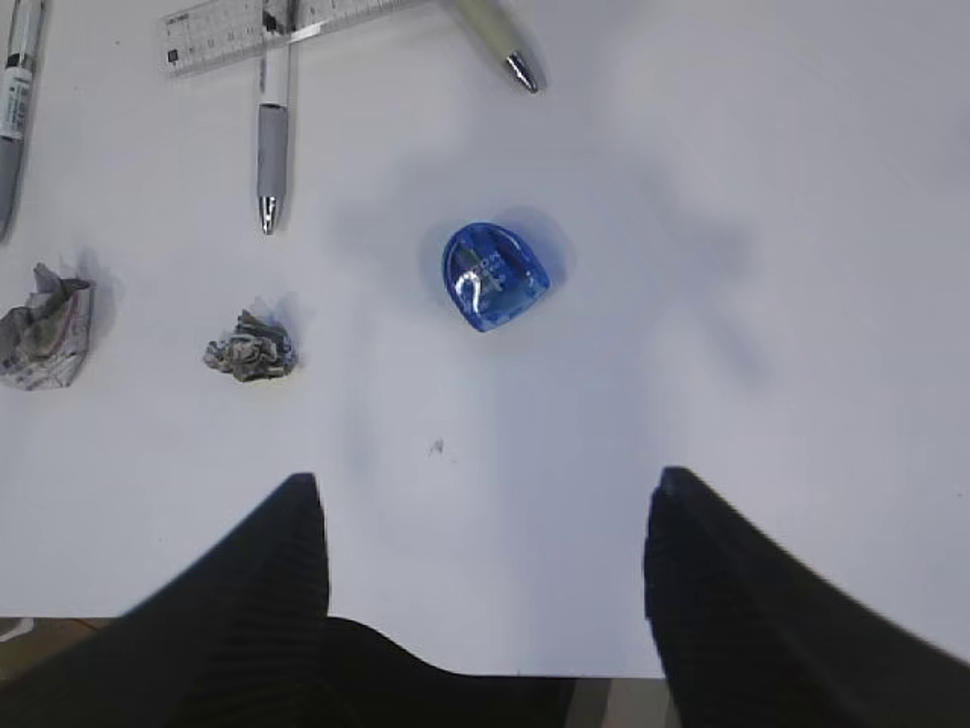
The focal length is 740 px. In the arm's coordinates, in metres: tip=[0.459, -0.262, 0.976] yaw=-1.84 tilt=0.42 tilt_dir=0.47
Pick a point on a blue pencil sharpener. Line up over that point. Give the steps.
Blue pencil sharpener: at (493, 273)
Where the gripper would land: (605, 347)
Error right in the image ≈ -0.042 m
Error up in the image ≈ 0.030 m
Image right, in the arm's axes = (cos(yaw), sin(yaw)) = (cos(-1.84), sin(-1.84)) = (-0.266, -0.964)
Image up, in the arm's axes = (-sin(yaw), cos(yaw)) = (0.964, -0.266)
Move = error right × image right + error up × image up = -0.042 × (-0.266, -0.964) + 0.030 × (0.964, -0.266) = (0.040, 0.033) m
Goal = tip + move = (0.459, -0.262) + (0.040, 0.033) = (0.499, -0.229) m
Distance to move = √(0.040² + 0.033²) = 0.052 m
Lined up already (within 0.02 m)? 0.052 ≥ 0.02, so no
